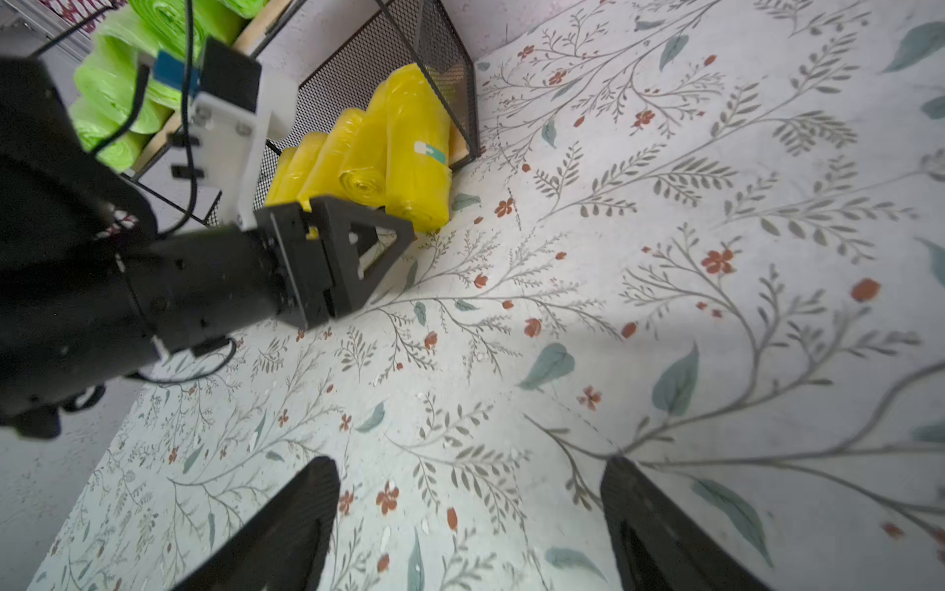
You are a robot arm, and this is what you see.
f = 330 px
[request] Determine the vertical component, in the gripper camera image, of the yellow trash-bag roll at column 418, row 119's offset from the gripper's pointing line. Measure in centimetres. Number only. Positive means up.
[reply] 8.3
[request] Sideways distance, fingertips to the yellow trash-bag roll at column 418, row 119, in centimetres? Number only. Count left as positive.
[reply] 4.4
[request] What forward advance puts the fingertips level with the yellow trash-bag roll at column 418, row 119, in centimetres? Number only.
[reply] 24.1
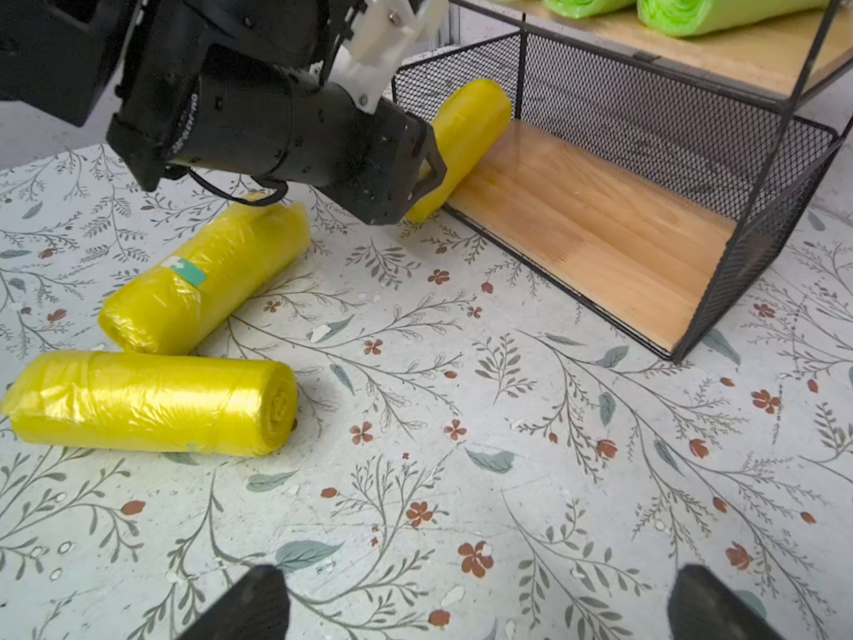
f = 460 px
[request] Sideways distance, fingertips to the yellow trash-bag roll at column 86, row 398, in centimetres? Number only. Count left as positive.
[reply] 20.0
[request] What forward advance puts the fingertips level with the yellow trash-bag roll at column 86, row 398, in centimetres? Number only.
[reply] 13.0
